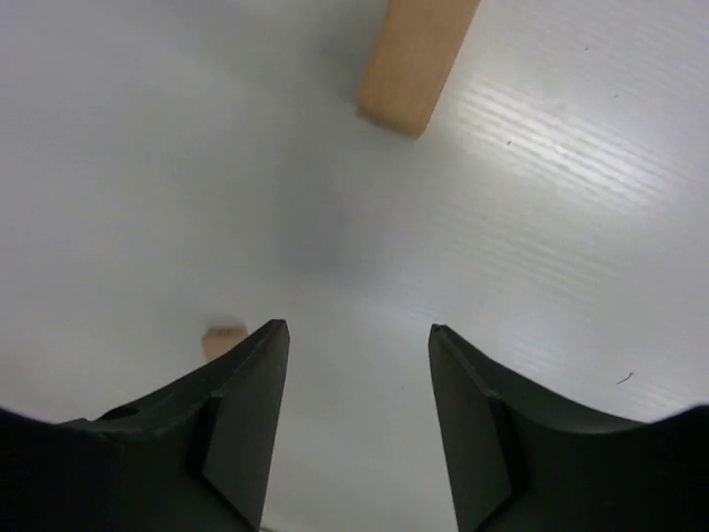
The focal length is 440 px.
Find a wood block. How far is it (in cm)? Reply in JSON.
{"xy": [422, 36], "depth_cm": 14.0}
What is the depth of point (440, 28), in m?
0.14
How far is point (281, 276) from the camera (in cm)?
25.5
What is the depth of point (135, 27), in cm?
21.5
